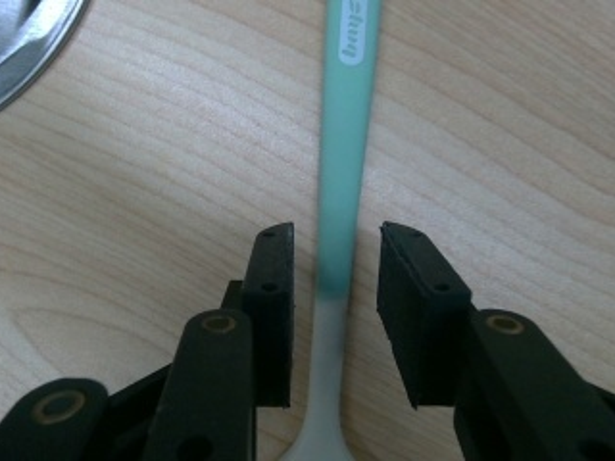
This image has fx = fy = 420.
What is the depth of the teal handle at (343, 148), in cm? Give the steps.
Real span ≈ 1.2 cm
Edge pixels: (321, 147), (363, 149)
Apparent span = √((363 - 321)² + (149 - 147)²) = 42 px
Depth = focal length · real span / apparent span = 420 · 1.2 / 42 = 12.0 cm
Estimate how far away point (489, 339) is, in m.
0.066
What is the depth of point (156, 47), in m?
0.123
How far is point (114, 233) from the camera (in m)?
0.122
